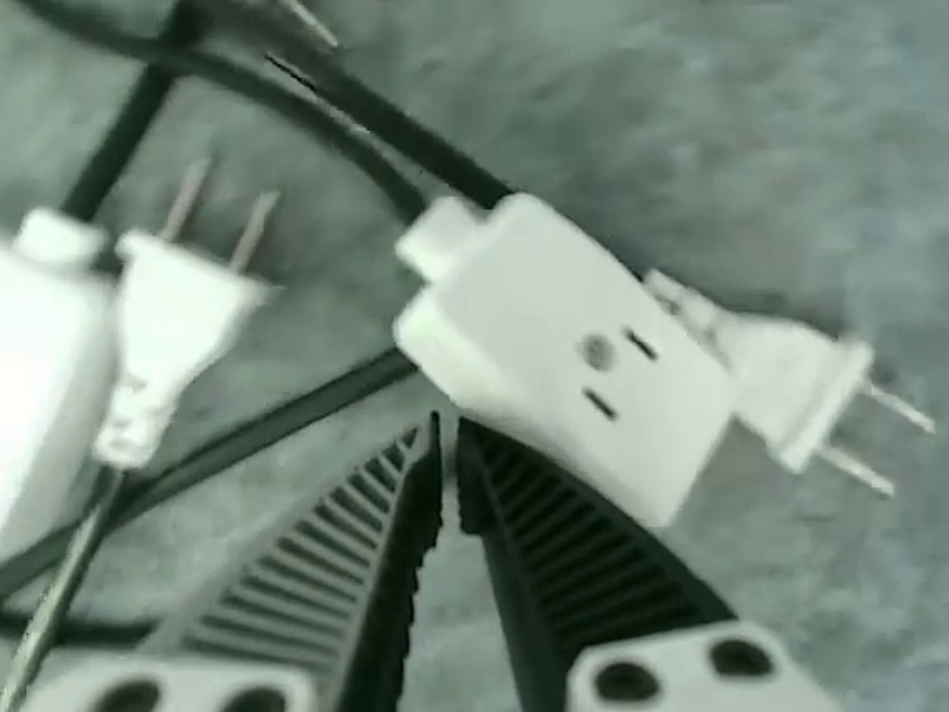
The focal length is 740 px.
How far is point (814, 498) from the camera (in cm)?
13.5
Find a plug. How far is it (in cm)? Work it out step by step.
Position in the image: (530, 324)
Opposite edges: (502, 431), (615, 260)
Span in pixels = √((615 − 502)² + (431 − 260)²) = 205 px
Physical span ≈ 3.1 cm
Depth = focal length × physical span ÷ span in pixels = 740 × 3.1 ÷ 205 = 11.2 cm
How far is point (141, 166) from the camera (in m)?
0.134
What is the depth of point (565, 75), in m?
0.129
